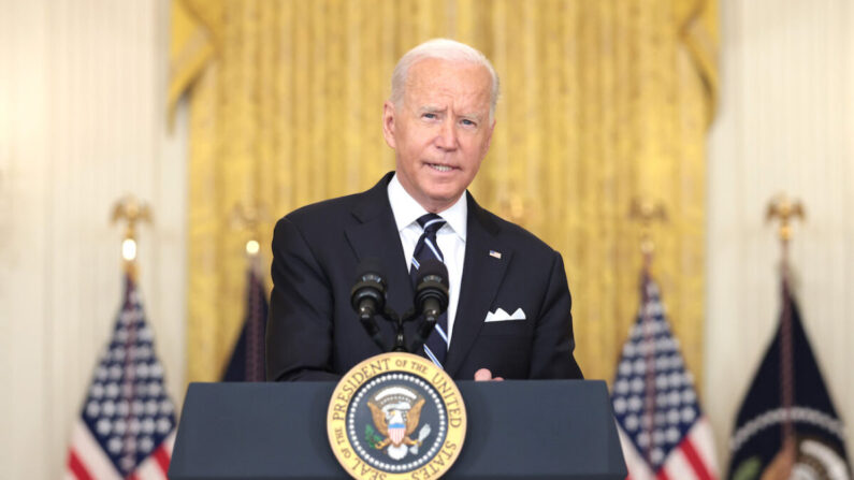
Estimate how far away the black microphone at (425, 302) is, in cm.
436.3
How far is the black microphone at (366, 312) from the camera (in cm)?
432.0
